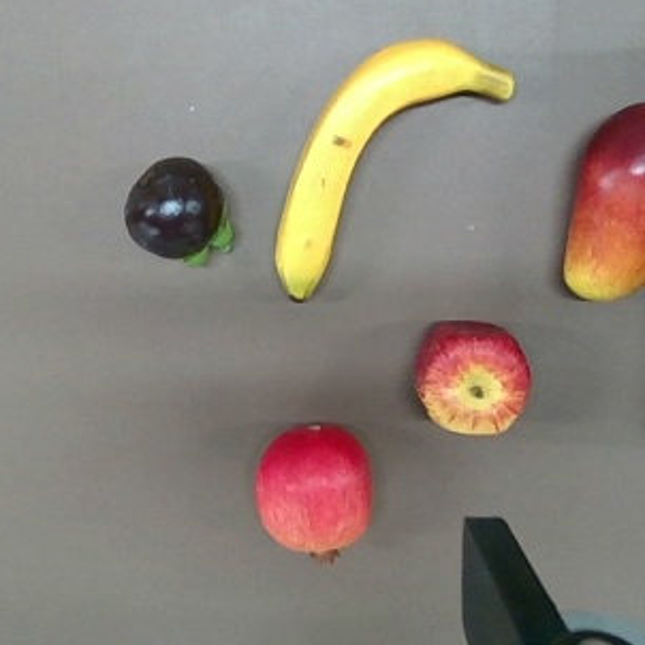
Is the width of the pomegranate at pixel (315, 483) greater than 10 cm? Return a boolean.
false
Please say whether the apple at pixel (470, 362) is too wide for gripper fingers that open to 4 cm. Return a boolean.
true
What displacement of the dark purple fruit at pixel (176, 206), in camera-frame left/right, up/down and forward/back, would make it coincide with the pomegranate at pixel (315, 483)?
8.2 cm to the right, then 16.7 cm down, then 0.7 cm forward
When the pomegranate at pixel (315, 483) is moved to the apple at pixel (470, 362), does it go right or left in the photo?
right
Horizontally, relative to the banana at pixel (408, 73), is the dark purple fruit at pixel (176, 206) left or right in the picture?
left
